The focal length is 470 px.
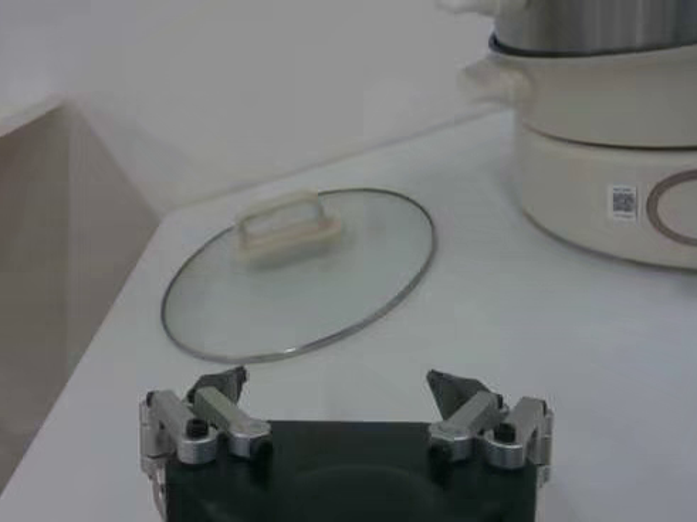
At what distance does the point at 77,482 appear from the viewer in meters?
0.30

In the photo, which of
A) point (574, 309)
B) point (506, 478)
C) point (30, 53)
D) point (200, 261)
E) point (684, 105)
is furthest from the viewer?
point (30, 53)

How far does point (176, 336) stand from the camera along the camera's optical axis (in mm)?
408

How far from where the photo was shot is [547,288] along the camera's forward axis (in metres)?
0.34

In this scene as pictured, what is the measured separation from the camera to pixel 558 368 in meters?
0.28

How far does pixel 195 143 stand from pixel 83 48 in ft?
0.58

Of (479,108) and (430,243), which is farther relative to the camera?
(479,108)

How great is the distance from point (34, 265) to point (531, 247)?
0.74 m

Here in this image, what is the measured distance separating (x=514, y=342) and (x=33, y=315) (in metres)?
0.80

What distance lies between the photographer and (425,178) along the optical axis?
0.54 meters

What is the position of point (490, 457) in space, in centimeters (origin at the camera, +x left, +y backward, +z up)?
(-4.4, -14.6, -6.1)

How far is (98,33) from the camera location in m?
0.56

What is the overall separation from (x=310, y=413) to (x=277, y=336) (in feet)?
0.28

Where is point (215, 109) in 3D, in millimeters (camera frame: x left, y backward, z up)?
(182, -624, 205)

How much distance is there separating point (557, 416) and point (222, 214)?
0.48 meters

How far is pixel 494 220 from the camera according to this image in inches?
16.94

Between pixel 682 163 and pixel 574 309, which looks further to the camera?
pixel 574 309

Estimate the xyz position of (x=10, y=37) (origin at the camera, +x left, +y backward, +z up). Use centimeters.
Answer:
(42.5, -55.8, 28.1)

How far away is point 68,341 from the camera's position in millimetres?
805

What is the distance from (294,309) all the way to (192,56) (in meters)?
0.39

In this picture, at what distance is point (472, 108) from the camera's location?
25.29 inches

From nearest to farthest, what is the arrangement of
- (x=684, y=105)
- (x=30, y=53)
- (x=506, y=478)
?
(x=506, y=478)
(x=684, y=105)
(x=30, y=53)

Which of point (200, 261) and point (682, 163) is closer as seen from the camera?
point (682, 163)
